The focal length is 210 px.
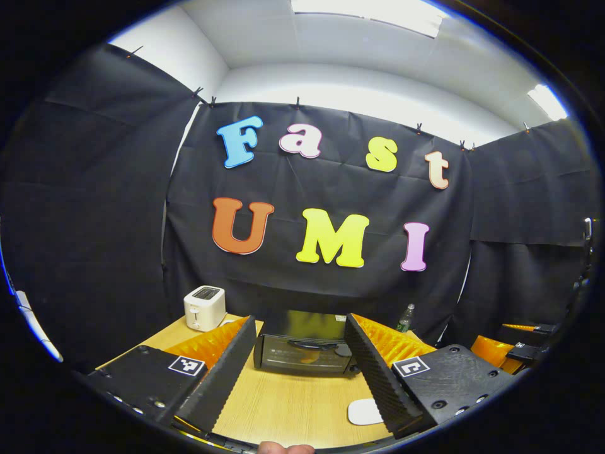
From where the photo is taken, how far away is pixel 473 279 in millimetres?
733

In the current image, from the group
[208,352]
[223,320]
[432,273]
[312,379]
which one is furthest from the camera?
[432,273]

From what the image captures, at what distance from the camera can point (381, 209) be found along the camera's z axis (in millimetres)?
954

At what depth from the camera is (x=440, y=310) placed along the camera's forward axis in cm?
82.3

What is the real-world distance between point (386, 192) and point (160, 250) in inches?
46.58

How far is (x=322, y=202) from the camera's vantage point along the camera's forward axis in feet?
3.13

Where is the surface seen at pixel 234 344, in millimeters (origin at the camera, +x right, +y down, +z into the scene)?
(-39, 75, 91)

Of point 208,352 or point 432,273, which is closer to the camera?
point 208,352

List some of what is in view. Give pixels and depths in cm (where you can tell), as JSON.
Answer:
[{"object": "food", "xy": [311, 357], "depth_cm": 43.1}, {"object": "table", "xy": [295, 407]}]

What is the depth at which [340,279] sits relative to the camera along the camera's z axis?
916 millimetres

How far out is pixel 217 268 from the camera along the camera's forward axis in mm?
888

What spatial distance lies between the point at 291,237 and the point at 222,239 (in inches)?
13.16

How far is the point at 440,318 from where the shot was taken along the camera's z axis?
81.9 cm

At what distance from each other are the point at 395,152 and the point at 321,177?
47.3 cm

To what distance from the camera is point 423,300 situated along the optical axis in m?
0.85

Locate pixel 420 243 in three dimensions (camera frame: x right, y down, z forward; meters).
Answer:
(0.599, 0.090, 0.900)

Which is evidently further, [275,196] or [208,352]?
[275,196]

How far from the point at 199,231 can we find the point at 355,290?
818 mm
